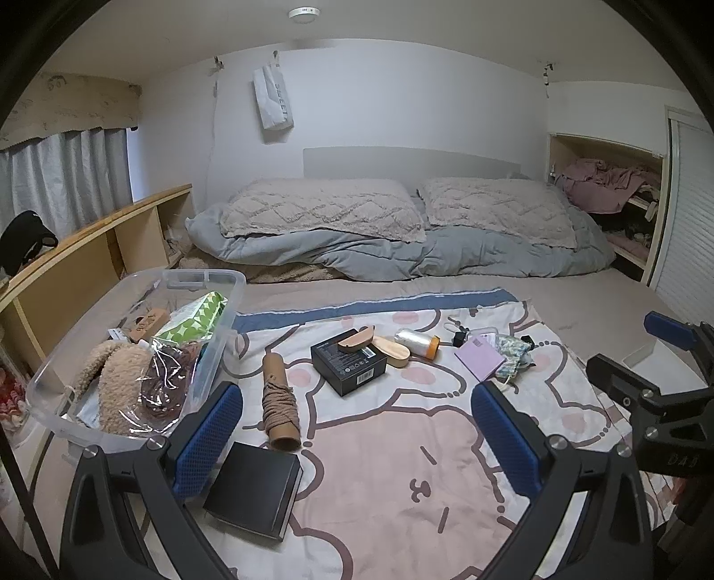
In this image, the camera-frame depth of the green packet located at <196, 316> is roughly 366 mm.
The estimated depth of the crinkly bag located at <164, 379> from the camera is 246 mm.
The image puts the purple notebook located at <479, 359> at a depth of 489 mm.
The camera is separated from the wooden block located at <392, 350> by 518 mm.
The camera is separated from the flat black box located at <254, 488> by 258 mm.
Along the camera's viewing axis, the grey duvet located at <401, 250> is 845 mm out.
